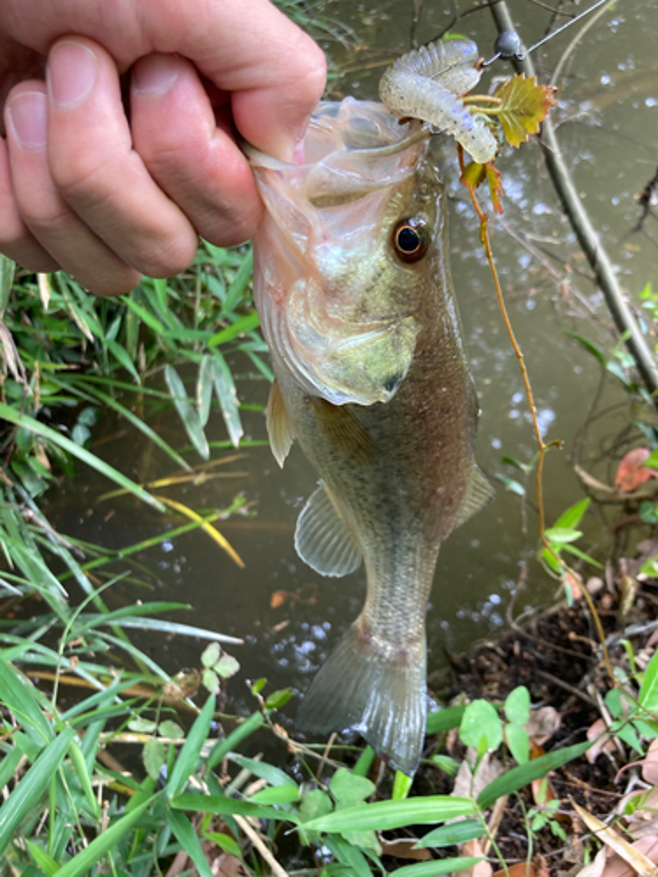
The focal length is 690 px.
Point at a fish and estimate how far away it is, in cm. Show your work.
Position in the image: (371, 399)
Endpoints: (350, 99), (397, 767)
Apparent span = √((397 - 350)² + (767 - 99)²) = 670 px
Real span ≈ 24.7 cm
Depth = focal length × real span / apparent span = 690 × 24.7 / 670 = 25.4 cm
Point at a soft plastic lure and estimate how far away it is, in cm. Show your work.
Position in the image: (439, 93)
Endpoints: (406, 55), (493, 156)
Apparent span = √((493 - 406)² + (156 - 55)²) = 133 px
Real span ≈ 3.7 cm
Depth = focal length × real span / apparent span = 690 × 3.7 / 133 = 19.2 cm
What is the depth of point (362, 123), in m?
0.211
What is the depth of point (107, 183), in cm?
19.4
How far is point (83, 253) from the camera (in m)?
0.222
